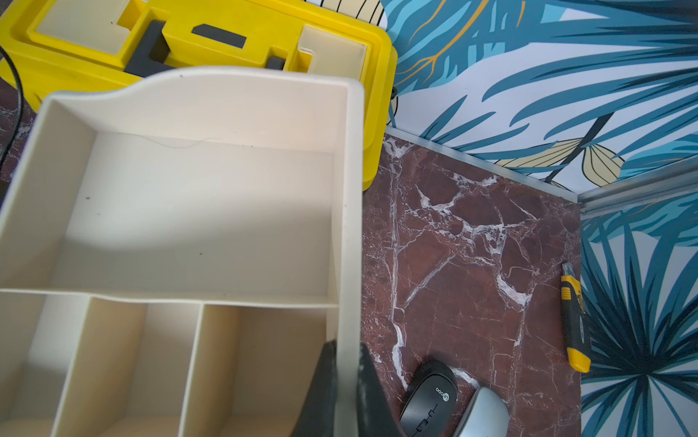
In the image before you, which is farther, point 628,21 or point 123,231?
point 628,21

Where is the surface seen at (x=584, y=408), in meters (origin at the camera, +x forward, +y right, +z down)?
(0.429, 0.423, 0.316)

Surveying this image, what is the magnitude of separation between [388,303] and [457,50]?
34.2 cm

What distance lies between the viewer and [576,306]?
15.82 inches

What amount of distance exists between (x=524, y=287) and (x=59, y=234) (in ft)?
1.826

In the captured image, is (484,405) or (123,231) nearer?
(123,231)

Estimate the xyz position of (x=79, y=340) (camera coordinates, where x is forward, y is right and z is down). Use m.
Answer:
(0.109, -0.118, 0.052)

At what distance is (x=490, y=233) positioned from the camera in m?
0.434

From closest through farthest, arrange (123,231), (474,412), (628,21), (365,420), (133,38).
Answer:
(365,420), (123,231), (133,38), (628,21), (474,412)

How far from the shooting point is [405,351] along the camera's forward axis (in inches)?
14.37

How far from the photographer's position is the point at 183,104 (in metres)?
0.128

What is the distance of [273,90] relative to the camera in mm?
117

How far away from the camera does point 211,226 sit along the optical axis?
0.144 meters

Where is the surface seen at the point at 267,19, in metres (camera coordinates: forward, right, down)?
(0.250, -0.077, -0.186)

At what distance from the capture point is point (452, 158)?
18.03 inches

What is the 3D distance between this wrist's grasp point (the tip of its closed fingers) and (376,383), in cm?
2.5

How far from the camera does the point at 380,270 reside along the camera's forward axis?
389 millimetres

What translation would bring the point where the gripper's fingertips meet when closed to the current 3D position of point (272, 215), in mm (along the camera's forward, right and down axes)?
(54, -44, -50)

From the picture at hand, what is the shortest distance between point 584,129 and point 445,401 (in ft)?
1.398

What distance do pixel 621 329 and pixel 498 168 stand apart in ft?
1.035

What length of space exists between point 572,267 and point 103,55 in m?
0.697

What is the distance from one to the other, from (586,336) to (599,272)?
150 millimetres

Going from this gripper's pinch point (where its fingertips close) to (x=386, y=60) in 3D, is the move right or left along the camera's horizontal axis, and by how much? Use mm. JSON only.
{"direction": "right", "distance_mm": 45}

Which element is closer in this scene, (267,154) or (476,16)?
(267,154)

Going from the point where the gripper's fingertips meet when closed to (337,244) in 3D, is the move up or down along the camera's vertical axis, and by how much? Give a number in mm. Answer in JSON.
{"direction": "up", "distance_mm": 39}

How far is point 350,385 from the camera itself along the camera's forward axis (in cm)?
7.6

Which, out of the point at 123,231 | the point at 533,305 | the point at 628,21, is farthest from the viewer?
the point at 533,305
